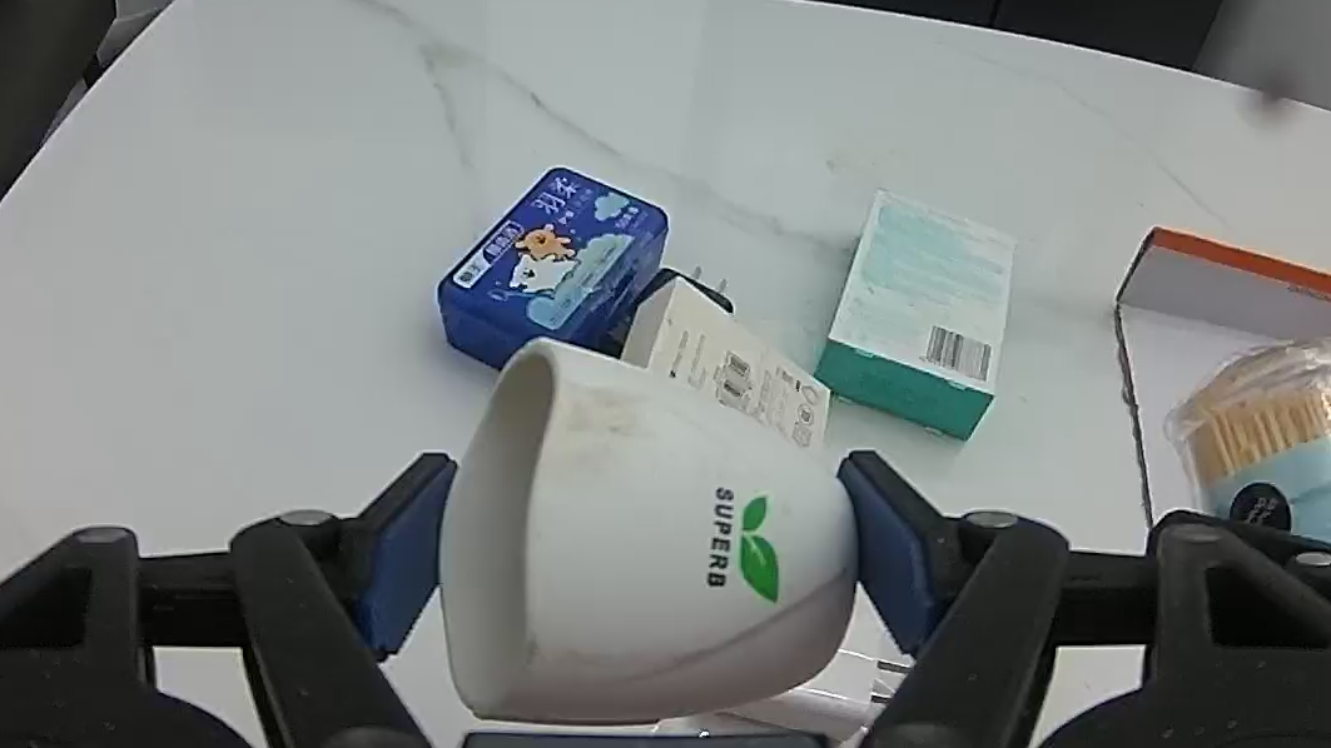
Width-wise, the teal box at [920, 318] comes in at 68 mm.
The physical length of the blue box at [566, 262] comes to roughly 94 mm.
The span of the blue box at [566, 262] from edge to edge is 63 mm.
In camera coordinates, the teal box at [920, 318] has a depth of 362 mm.
